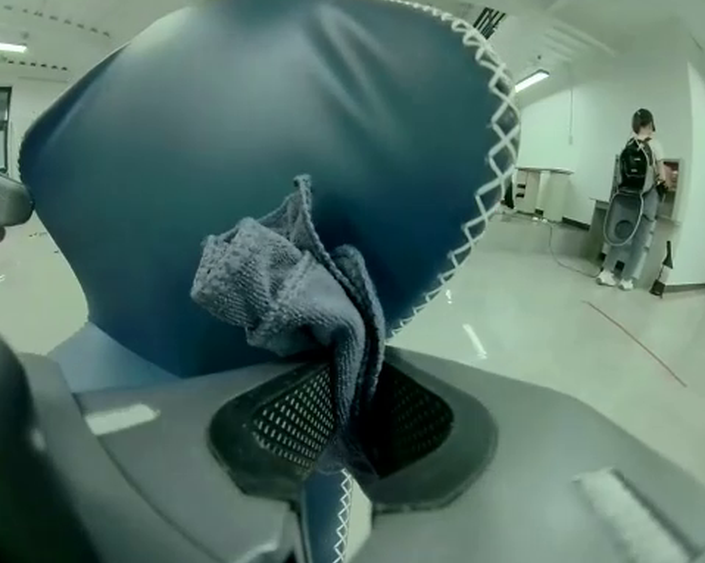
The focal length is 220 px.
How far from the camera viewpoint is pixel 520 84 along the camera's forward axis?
209.5 centimetres

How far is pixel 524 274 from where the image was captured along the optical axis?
1513mm

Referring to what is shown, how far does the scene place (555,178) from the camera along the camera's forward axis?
7.068ft

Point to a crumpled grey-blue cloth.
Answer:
(289, 285)

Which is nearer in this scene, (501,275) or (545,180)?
(501,275)

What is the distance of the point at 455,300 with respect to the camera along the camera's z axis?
1.192m

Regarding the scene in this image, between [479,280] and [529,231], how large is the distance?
4.006ft

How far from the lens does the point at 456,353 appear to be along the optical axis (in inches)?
32.73

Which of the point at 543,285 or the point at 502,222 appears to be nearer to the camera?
the point at 543,285

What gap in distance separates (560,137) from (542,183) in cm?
79.7

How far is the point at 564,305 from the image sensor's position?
1.094 m

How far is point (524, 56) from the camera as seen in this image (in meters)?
1.667

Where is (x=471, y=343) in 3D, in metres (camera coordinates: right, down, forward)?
(0.500, 0.277, 0.884)

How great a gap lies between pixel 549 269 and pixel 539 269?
5.84 inches

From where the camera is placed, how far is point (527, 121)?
8.711 ft

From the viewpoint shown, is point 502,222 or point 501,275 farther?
point 502,222

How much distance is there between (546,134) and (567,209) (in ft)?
4.512

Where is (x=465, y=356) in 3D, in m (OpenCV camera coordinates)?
(0.437, 0.307, 0.816)
